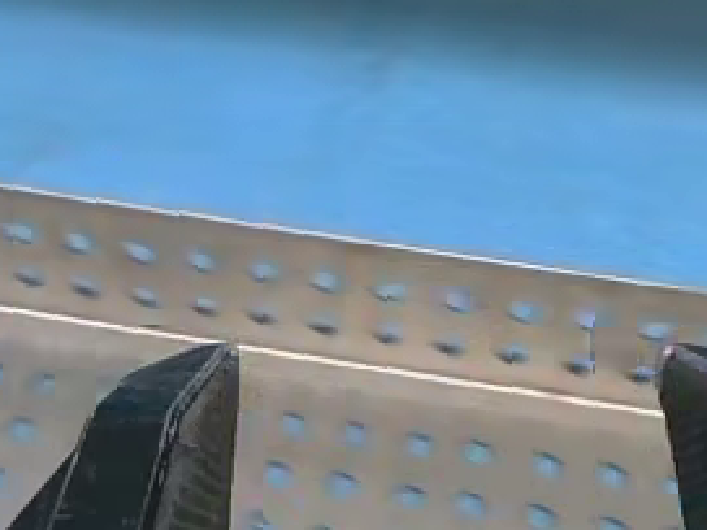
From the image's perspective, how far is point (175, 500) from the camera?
0.073 m

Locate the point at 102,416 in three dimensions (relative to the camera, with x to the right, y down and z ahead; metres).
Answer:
(-0.019, 0.012, 0.078)

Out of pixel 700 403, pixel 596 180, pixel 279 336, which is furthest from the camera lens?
pixel 596 180

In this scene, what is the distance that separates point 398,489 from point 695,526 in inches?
5.25

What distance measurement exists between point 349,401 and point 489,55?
0.506 feet

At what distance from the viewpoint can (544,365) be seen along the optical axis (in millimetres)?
236

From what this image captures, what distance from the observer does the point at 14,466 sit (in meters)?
0.224

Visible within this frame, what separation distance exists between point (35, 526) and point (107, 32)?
299 mm

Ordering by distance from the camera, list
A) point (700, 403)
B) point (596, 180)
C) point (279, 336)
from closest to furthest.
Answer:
1. point (700, 403)
2. point (279, 336)
3. point (596, 180)

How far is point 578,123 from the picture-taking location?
0.320 metres

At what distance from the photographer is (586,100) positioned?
0.329m

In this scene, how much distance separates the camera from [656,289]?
0.215 meters

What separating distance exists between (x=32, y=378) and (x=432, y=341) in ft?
0.311

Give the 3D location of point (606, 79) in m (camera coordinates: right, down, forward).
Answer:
(0.083, -0.061, 0.339)

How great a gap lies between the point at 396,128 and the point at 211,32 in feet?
0.261

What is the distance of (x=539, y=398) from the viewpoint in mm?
243

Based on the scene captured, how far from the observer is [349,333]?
241 millimetres

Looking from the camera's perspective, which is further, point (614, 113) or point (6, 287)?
point (614, 113)

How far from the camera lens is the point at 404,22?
0.361 metres

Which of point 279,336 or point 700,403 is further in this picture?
point 279,336

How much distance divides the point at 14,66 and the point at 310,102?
96mm

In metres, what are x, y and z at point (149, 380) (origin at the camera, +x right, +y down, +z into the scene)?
(-0.017, 0.010, 0.085)
